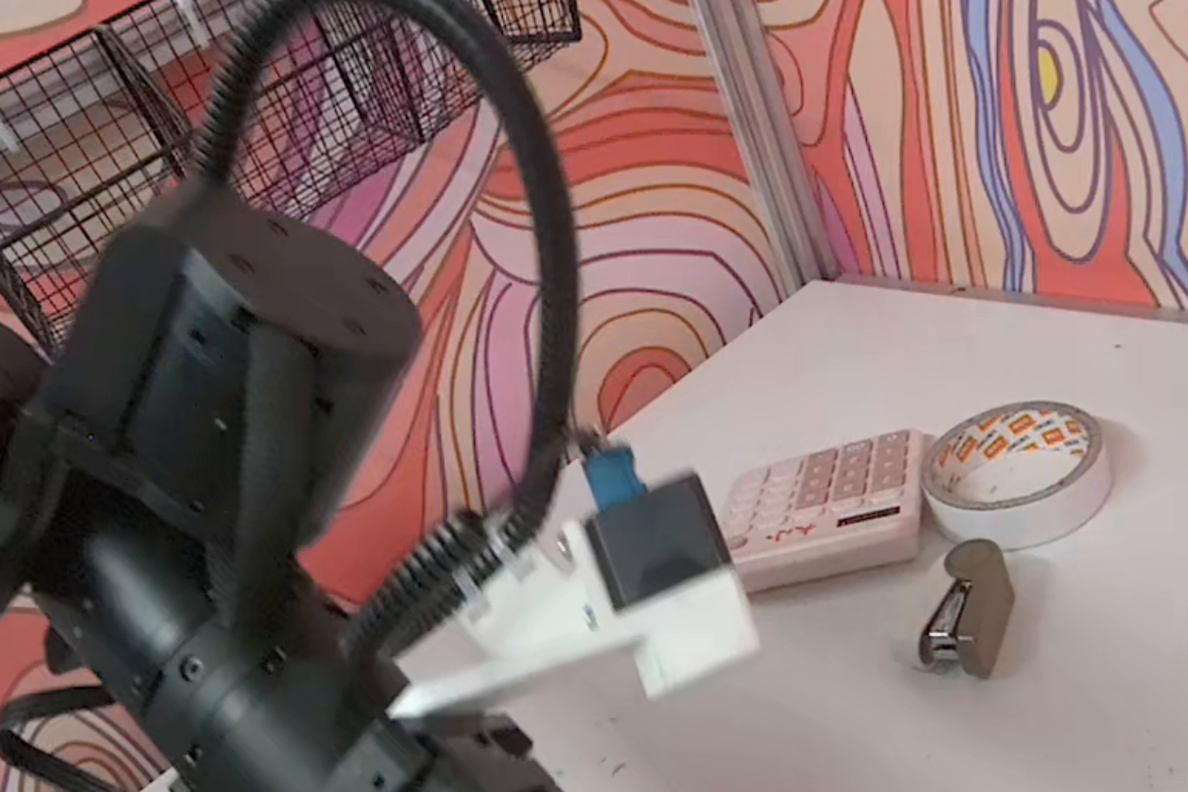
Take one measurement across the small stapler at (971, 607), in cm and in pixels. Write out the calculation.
True span ≈ 6.0 cm
Edge pixels: (950, 670), (994, 543)
Span in the image = √((994 - 950)² + (670 - 543)²) = 134 px
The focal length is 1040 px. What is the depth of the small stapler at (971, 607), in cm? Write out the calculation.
Distance = focal length · true span / span in the image = 1040 · 6.0 / 134 = 46.6 cm
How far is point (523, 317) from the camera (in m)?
0.814
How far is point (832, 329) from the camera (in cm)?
80.1
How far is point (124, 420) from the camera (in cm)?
23.8
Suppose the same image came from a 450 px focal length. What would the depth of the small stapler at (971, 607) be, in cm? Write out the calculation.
Distance = focal length · true span / span in the image = 450 · 6.0 / 134 = 20.1 cm
